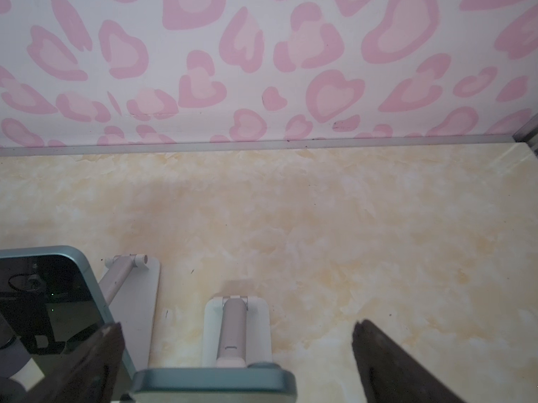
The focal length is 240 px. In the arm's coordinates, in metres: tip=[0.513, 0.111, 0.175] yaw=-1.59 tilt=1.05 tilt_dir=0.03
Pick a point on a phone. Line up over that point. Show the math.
Phone: at (39, 284)
Spot straight below the gripper: (250, 355)
Offset right in the picture ~ -0.126 m
Offset up in the picture ~ 0.029 m
Picture right, in the arm's axes = (cos(yaw), sin(yaw)) = (cos(-1.59), sin(-1.59)) = (-0.019, -1.000)
Picture up, in the arm's axes = (-sin(yaw), cos(yaw)) = (1.000, -0.019)
Move = offset right * picture right + offset up * picture up = -0.126 * (-0.019, -1.000) + 0.029 * (1.000, -0.019) = (0.031, 0.125) m
Target = tip + move = (0.513, 0.111) + (0.031, 0.125) = (0.544, 0.236) m
Length of the move = sqrt(0.031**2 + 0.125**2) = 0.129 m
Lined up before the move (within 0.02 m)? 0.129 >= 0.02, so no
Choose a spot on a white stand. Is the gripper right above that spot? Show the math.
White stand: at (257, 325)
Spot straight below the gripper: (250, 355)
Offset right in the picture ~ 0.008 m
Offset up in the picture ~ 0.022 m
Picture right, in the arm's axes = (cos(yaw), sin(yaw)) = (cos(-1.59), sin(-1.59)) = (-0.019, -1.000)
Picture up, in the arm's axes = (-sin(yaw), cos(yaw)) = (1.000, -0.019)
Move = offset right * picture right + offset up * picture up = 0.008 * (-0.019, -1.000) + 0.022 * (1.000, -0.019) = (0.022, -0.008) m
Target = tip + move = (0.513, 0.111) + (0.022, -0.008) = (0.535, 0.103) m
Length of the move = sqrt(0.022**2 + (-0.008)**2) = 0.023 m
Lined up (within 0.02 m)? 0.023 >= 0.02, so no
